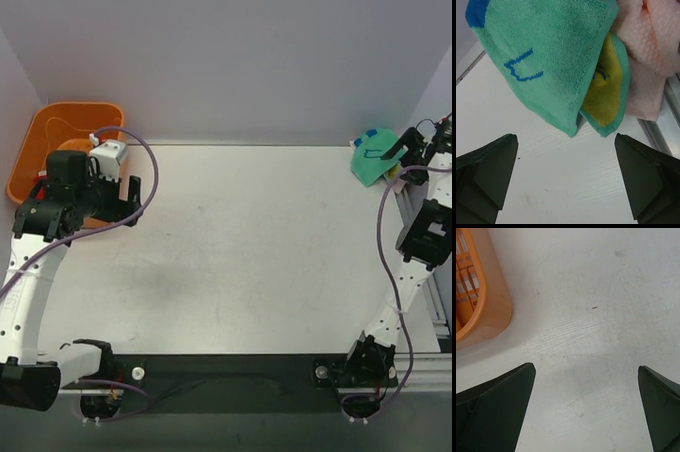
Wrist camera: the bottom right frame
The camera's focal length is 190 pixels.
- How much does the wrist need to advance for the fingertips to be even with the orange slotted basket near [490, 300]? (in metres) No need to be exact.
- 0.13 metres
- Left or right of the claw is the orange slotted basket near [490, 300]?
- left
